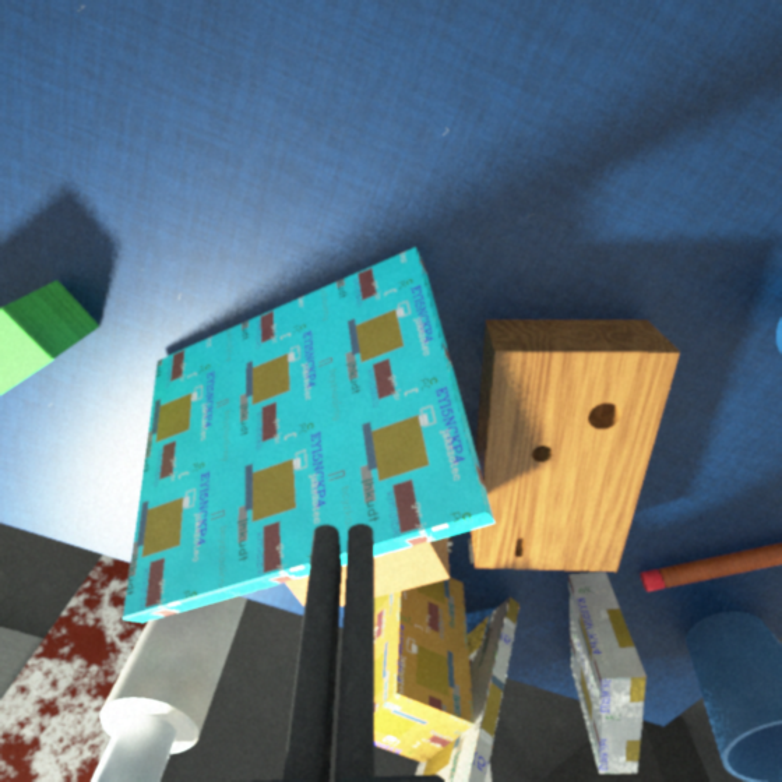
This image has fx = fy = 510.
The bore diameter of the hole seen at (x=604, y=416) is 16mm.
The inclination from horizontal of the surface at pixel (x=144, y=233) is 0 degrees.
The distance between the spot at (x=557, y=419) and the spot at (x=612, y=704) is 191mm.
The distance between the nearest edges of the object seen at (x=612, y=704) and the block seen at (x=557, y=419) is 45mm.
